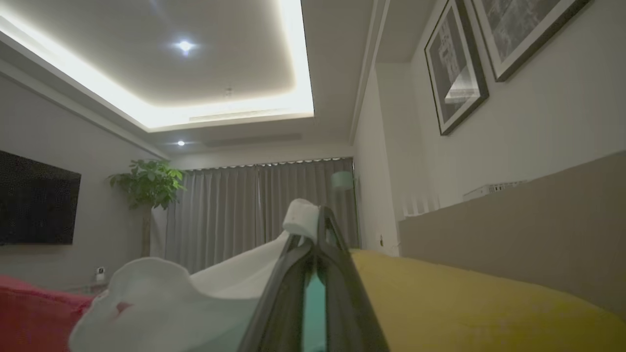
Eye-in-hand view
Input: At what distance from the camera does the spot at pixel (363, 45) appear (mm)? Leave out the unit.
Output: 2069
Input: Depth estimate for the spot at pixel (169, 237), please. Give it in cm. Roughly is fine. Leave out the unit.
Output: 383
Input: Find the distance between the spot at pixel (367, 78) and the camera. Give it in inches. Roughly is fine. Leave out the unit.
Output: 92
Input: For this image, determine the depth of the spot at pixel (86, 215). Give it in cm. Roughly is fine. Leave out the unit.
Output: 245
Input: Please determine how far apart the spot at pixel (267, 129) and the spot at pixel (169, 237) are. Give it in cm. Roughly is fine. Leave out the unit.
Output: 234
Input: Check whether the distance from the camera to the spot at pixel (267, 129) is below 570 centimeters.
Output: yes
